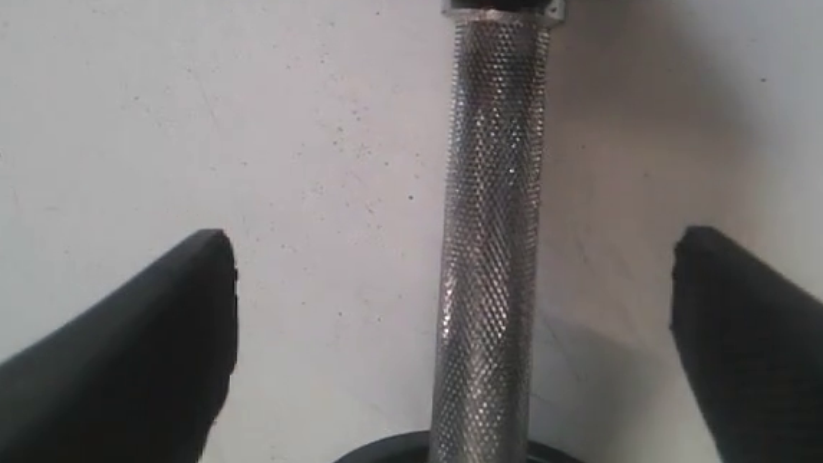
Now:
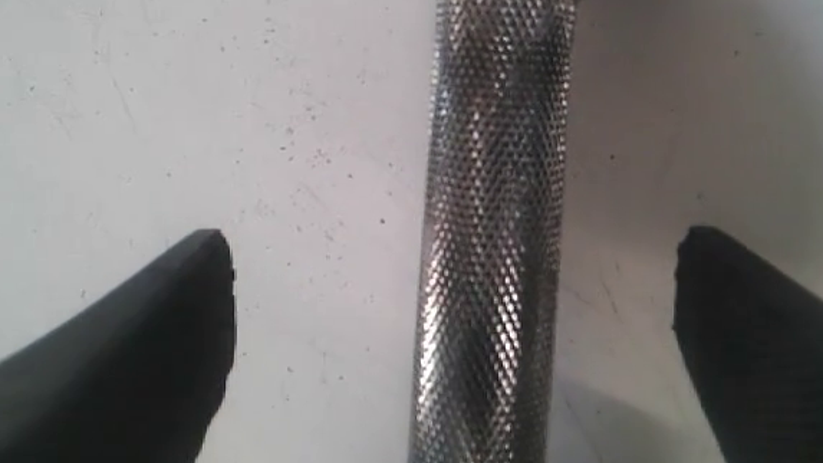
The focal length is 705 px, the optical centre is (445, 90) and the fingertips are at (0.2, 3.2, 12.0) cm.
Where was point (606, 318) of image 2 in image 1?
[580, 266]
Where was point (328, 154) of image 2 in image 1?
[369, 147]
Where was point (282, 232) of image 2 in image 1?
[334, 207]
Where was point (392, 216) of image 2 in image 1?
[419, 193]
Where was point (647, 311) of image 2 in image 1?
[610, 258]
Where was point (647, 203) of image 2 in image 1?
[610, 180]
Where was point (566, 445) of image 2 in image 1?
[553, 366]
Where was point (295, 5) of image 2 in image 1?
[345, 33]
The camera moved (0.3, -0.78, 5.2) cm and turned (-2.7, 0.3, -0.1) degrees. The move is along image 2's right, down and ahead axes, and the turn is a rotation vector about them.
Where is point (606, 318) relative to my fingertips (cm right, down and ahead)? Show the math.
Same point in image 1: (580, 266)
Lens distortion: small
Without the rotation = (580, 266) rotated by (2.7, -0.3, 0.1) degrees = (575, 231)
Parallax in y = 231 - 318 = -87 px
Pixels from centre = 231 - 90 = 141 px
Depth = (focal length * move down - pixels from centre * move ahead) / parallax = (705 * (-0.78) - 141 * 5.2) / (-87) = (-549.9 - 733.2) / (-87) = -1283.1 / (-87) = 14.7 cm
Right of the camera = (x - centre x) * depth / focal length = (606 - 445) * 14.7 / 705 = 3.4 cm
Down from the camera = (y - centre y) * depth / focal length = (318 - 90) * 14.7 / 705 = 4.8 cm
Offset = (right, down, depth) - fingertips = (3.4, 4.8, 14.7) - (0.2, 3.2, 12.0) = (3.2, 1.6, 2.7) cm
Between the fingers? no
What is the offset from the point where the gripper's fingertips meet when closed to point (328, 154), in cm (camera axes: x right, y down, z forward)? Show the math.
Same point in image 1: (369, 147)
Lens distortion: small
Without the rotation = (369, 147) rotated by (2.7, -0.3, 0.1) degrees = (365, 114)
Parallax in y = 114 - 154 = -40 px
Pixels from centre = 114 - 90 = 24 px
Depth = (focal length * move down - pixels from centre * move ahead) / parallax = (705 * (-0.78) - 24 * 5.2) / (-40) = (-549.9 - 124.8) / (-40) = -674.7 / (-40) = 16.9 cm
Right of the camera = (x - centre x) * depth / focal length = (328 - 445) * 16.9 / 705 = -2.8 cm
Down from the camera = (y - centre y) * depth / focal length = (154 - 90) * 16.9 / 705 = 1.5 cm
Offset = (right, down, depth) - fingertips = (-2.8, 1.5, 16.9) - (0.2, 3.2, 12.0) = (-3.0, -1.7, 4.9) cm
Between the fingers? no
